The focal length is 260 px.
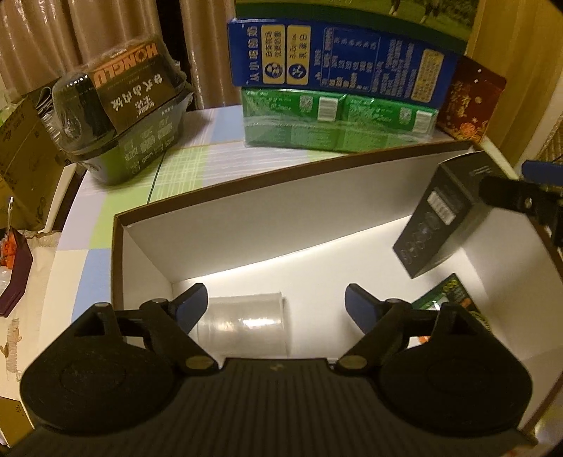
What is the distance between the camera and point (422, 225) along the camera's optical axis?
0.21 meters

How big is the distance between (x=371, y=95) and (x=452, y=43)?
0.437 ft

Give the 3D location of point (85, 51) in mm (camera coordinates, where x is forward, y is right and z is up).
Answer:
(771, -901, 810)

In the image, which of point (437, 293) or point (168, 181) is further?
point (168, 181)

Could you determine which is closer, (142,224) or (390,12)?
(142,224)

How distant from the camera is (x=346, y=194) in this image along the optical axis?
0.22 metres

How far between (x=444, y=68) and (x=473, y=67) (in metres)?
0.14

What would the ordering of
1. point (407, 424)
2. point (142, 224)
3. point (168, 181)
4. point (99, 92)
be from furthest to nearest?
point (168, 181) > point (99, 92) > point (142, 224) > point (407, 424)

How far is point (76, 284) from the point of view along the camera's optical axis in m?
0.24

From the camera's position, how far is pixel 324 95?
0.29m

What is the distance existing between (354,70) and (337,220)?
0.18 m

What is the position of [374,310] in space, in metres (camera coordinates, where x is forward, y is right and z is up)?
(0.105, 0.042, -0.038)

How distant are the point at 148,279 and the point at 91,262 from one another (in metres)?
0.14

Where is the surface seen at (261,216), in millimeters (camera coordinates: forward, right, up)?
(205, -13, 7)

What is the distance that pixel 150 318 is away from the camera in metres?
0.08

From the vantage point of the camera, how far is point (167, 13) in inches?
30.17

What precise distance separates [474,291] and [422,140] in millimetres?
213

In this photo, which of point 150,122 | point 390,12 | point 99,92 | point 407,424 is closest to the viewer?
point 407,424

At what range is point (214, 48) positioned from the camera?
0.89 m

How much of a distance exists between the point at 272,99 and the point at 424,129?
0.21 m

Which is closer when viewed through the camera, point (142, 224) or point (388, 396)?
point (388, 396)

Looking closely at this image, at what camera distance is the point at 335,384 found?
52mm

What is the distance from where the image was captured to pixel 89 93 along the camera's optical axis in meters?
0.21
